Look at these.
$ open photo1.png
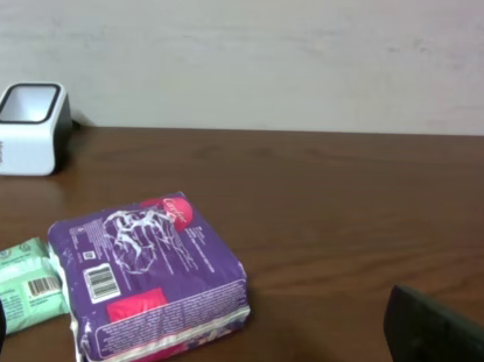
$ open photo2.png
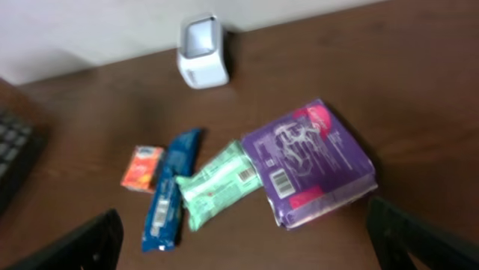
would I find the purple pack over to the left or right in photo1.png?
left

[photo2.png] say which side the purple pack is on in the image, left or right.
right

